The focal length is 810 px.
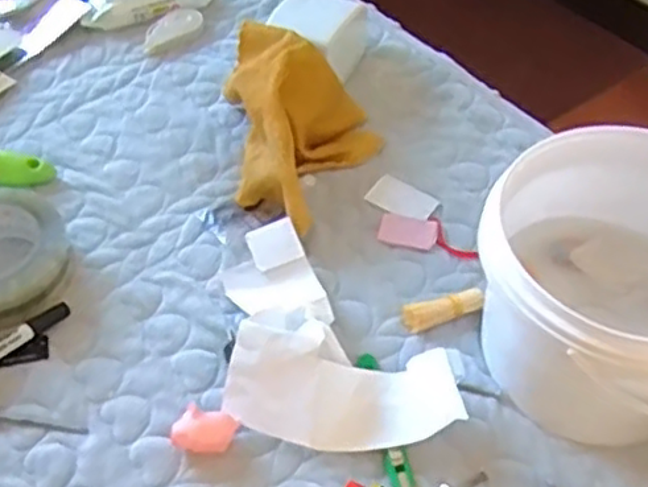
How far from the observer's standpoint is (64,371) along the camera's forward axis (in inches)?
25.54

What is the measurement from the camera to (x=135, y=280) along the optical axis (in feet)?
2.323

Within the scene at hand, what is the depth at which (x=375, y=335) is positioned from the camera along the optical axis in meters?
0.676

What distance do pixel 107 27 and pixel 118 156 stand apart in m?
0.201

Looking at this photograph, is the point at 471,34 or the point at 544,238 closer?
the point at 544,238

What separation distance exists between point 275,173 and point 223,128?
0.147m

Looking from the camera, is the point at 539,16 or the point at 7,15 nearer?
the point at 7,15

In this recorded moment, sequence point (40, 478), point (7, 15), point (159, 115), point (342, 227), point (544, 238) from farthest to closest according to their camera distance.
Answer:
point (7, 15)
point (159, 115)
point (342, 227)
point (544, 238)
point (40, 478)

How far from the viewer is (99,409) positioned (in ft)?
2.055

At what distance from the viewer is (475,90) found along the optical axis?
856mm

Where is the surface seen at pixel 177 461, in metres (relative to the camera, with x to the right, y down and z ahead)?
(-0.108, 0.161, 0.603)

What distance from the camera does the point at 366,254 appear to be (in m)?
0.729

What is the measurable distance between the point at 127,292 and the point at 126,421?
123mm

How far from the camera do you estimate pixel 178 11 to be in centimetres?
92.2

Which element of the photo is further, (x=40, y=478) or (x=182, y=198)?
(x=182, y=198)

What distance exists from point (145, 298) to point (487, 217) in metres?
0.301

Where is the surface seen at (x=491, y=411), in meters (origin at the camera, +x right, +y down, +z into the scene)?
(0.129, 0.129, 0.631)

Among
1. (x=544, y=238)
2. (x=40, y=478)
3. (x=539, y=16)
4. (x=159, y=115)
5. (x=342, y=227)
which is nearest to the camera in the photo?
(x=40, y=478)

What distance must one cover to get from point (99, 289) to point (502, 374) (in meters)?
0.346

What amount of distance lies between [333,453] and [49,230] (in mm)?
291

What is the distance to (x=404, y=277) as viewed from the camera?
2.327 ft

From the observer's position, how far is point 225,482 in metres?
0.595

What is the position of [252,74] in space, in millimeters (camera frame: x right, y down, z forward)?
(-69, -163, 773)
